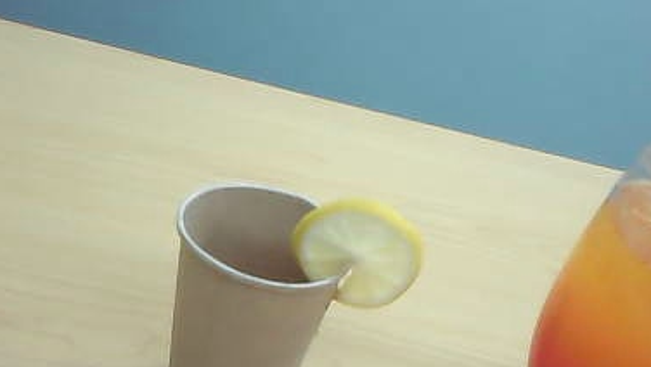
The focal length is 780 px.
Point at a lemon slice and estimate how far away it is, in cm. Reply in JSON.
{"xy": [360, 241], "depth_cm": 31.3}
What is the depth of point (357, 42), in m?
0.778
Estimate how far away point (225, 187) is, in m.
0.348
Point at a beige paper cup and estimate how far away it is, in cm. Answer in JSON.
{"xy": [250, 312], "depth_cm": 29.9}
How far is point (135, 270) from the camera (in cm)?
43.0
